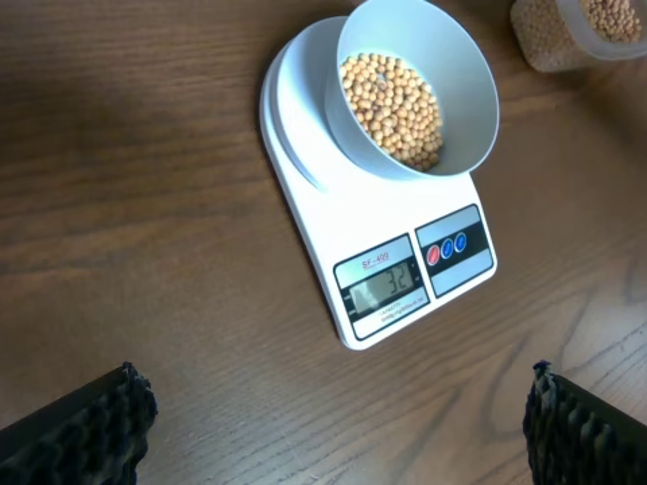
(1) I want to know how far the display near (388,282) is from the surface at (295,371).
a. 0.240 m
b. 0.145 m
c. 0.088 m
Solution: c
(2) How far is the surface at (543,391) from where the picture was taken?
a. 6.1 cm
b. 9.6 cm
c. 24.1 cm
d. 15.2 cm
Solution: b
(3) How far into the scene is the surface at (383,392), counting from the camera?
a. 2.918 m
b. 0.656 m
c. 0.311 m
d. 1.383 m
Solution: c
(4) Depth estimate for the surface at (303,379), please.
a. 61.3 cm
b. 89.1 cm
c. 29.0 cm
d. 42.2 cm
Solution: c
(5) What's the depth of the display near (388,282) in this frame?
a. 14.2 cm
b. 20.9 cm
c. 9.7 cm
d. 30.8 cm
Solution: d
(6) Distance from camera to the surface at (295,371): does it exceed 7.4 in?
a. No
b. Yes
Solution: b
